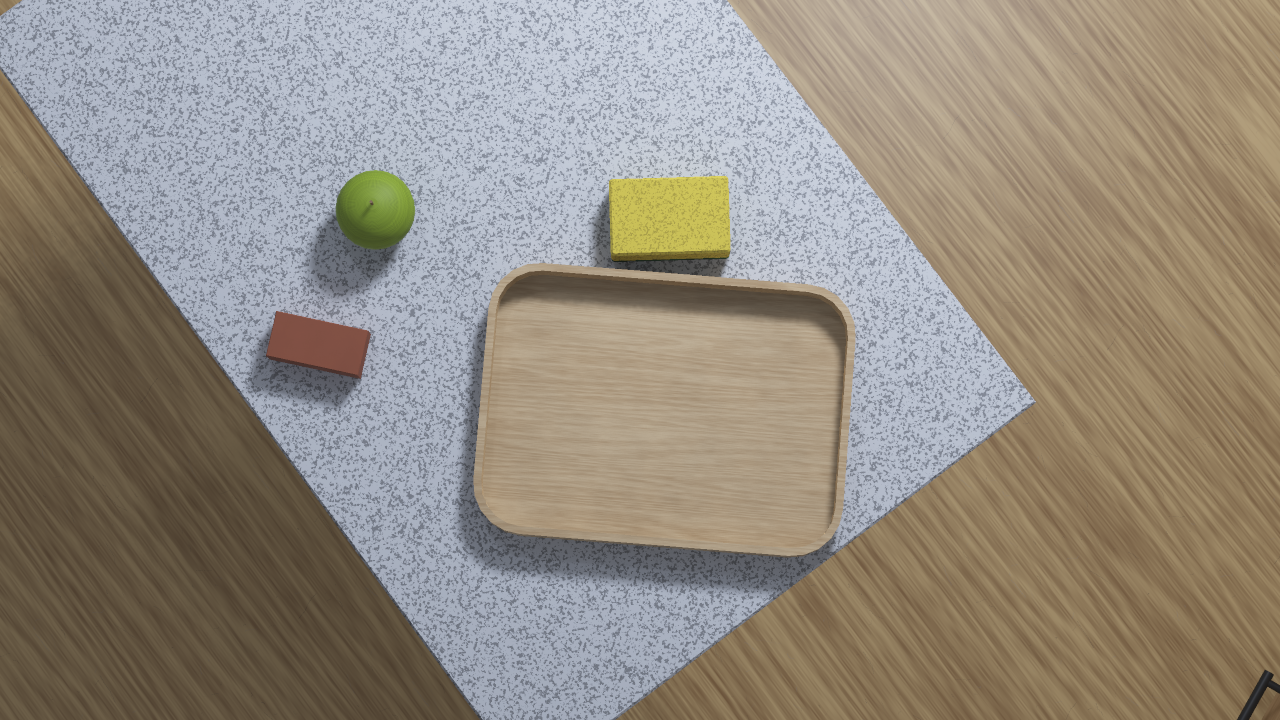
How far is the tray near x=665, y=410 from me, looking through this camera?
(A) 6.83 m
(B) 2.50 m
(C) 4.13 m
B
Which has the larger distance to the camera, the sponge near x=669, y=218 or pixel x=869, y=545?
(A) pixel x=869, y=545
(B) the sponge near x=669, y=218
A
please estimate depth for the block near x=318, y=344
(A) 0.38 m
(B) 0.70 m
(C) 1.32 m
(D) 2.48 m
D
